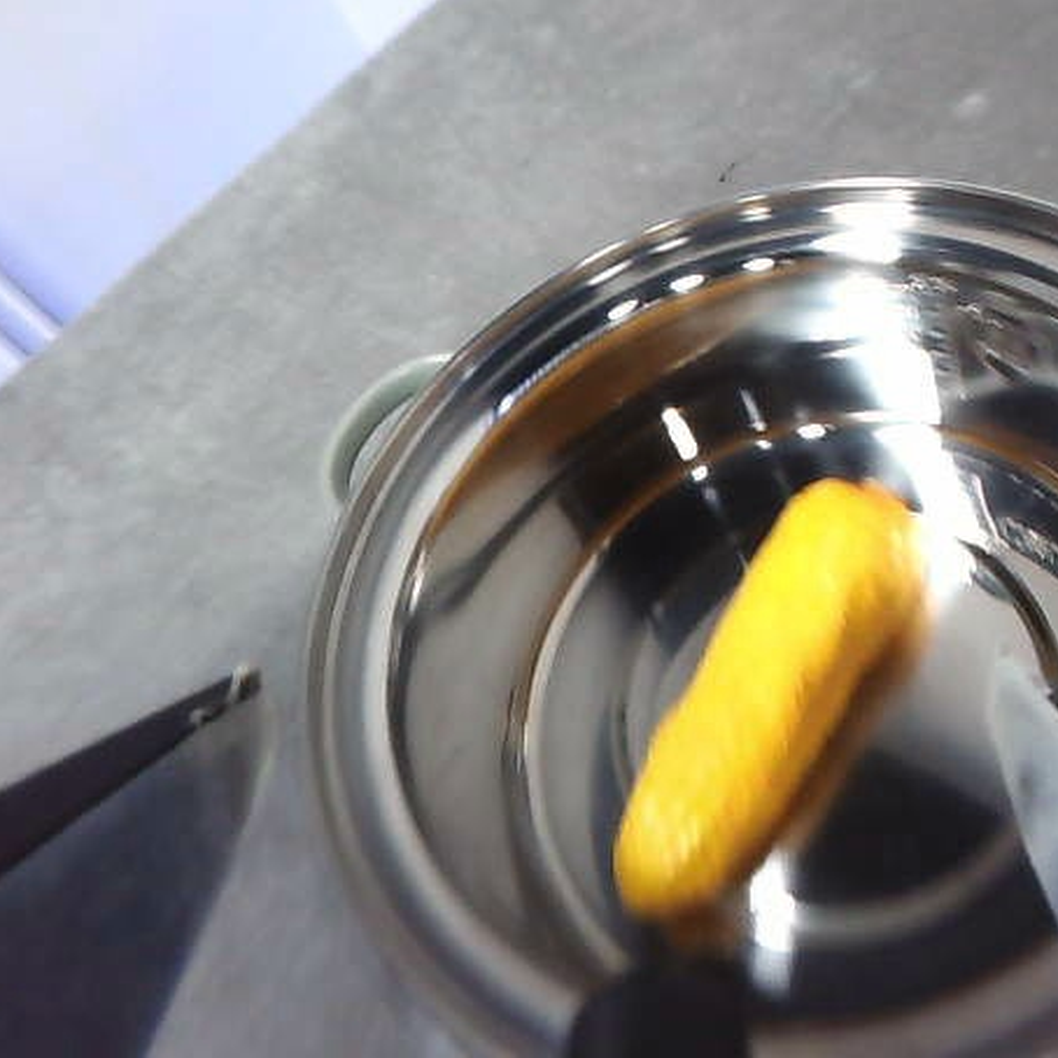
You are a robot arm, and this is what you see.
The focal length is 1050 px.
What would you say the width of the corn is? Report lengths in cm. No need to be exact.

About 4 centimetres.

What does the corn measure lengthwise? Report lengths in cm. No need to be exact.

About 13 centimetres.

